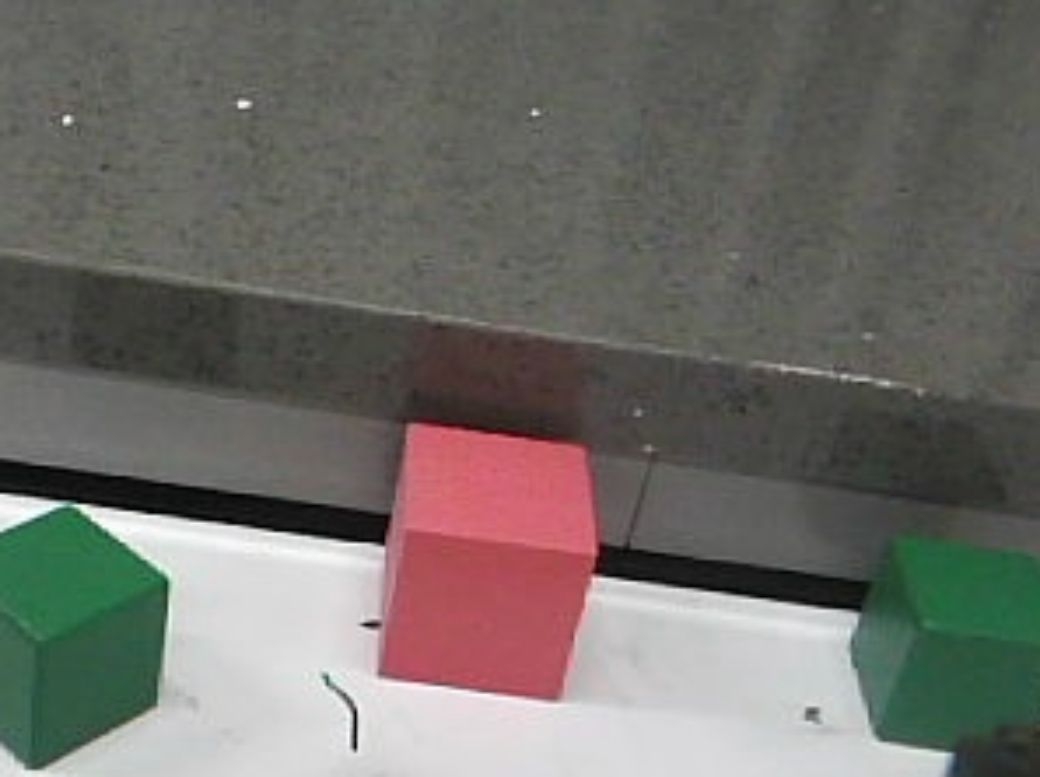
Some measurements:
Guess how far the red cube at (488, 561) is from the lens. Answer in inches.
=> 20.2 in
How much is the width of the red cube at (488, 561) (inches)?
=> 2.4 in
